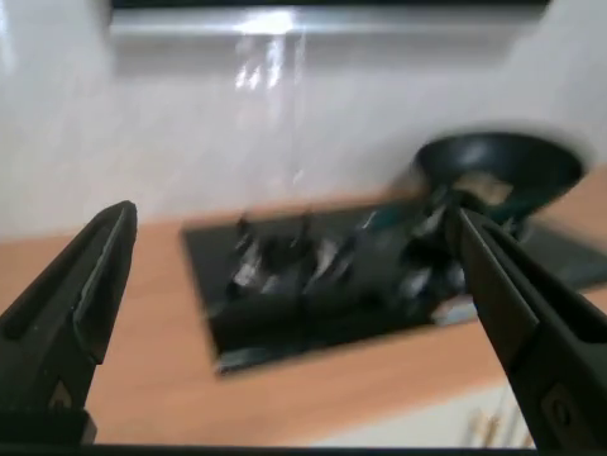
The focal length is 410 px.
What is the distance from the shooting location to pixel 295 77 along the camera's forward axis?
2.722 feet

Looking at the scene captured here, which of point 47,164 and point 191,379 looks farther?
point 47,164

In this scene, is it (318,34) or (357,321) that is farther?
(318,34)

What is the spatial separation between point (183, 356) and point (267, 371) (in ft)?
0.335

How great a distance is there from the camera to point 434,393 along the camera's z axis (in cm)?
46.4

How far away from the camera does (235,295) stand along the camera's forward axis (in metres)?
0.578

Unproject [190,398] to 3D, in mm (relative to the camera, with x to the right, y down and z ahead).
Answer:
(-121, 181, 426)

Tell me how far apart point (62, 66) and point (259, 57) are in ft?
1.167

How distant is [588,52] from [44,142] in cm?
113.8

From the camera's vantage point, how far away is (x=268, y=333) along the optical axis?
516 mm

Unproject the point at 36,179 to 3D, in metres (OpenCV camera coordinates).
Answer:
(-0.516, -0.094, 0.743)

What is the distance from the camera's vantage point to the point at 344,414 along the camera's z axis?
43.1 centimetres

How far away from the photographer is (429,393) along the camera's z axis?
463 millimetres

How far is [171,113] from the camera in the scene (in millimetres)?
775

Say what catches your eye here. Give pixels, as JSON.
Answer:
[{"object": "dark pan", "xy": [500, 165]}]

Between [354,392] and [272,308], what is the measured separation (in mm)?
159

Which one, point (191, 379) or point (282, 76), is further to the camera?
point (282, 76)

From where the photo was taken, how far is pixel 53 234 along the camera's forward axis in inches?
29.09
